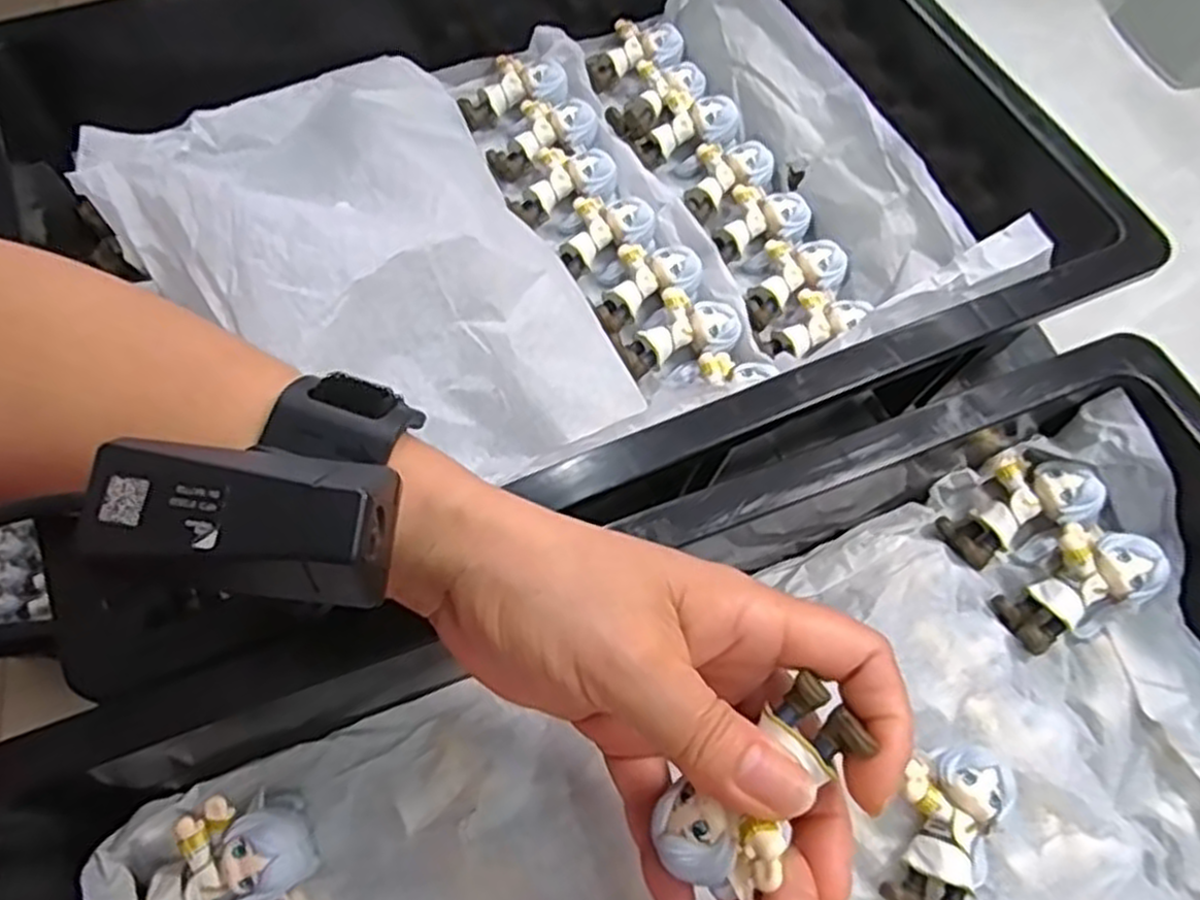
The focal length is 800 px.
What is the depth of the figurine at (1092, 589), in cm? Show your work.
Opposite edges: (1007, 630), (1151, 539)
Actual span ≈ 6.7 cm
Span in the image = √((1151 - 1007)² + (630 - 539)²) = 170 px
Depth = focal length × actual span / span in the image = 800 × 6.7 / 170 = 31.5 cm
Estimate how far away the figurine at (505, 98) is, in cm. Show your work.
Opposite edges: (458, 107), (562, 68)
Actual span ≈ 6.3 cm
Span in the image = √((562 - 458)² + (107 - 68)²) = 111 px
Depth = focal length × actual span / span in the image = 800 × 6.3 / 111 = 45.4 cm
